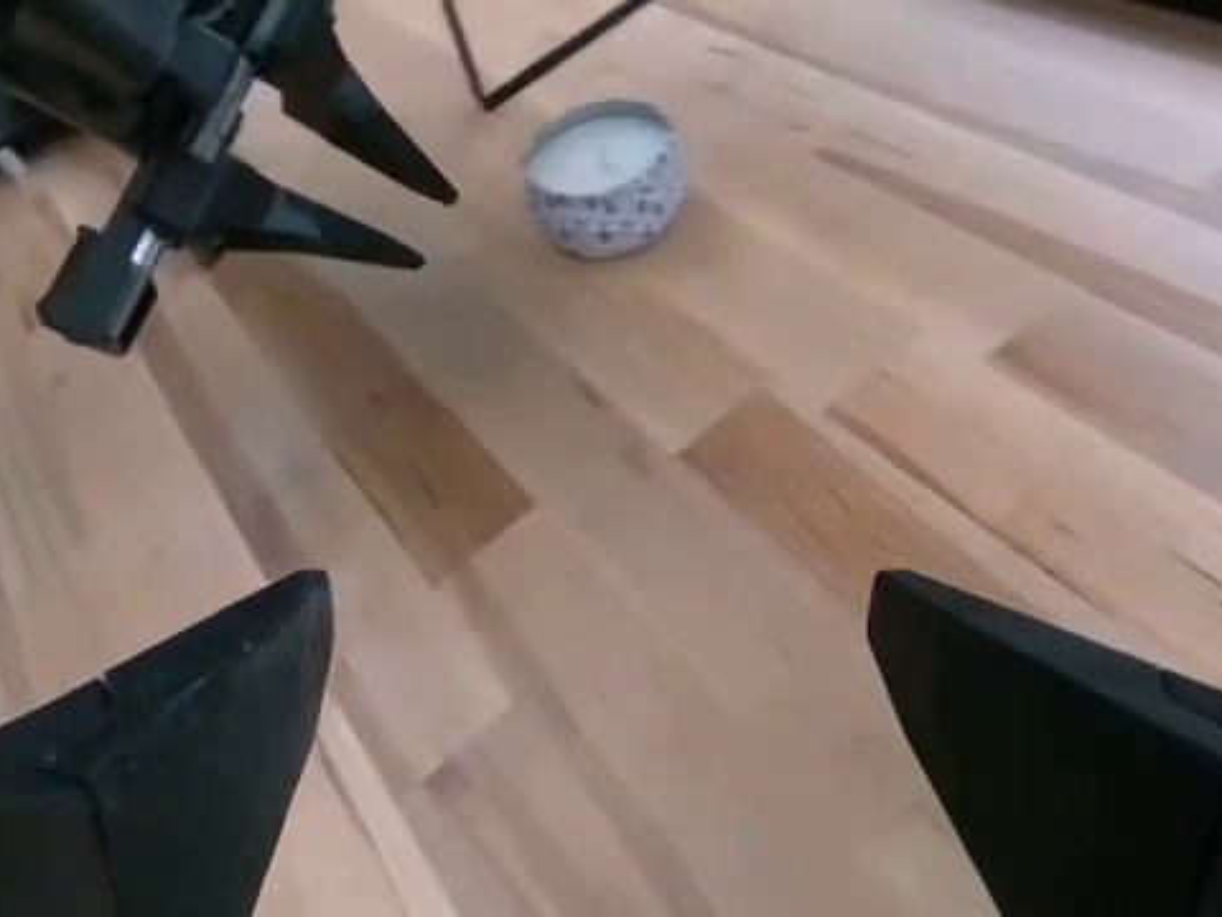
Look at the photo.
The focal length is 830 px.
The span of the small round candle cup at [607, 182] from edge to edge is 5.8cm.
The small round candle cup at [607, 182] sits 30.2cm from the camera.
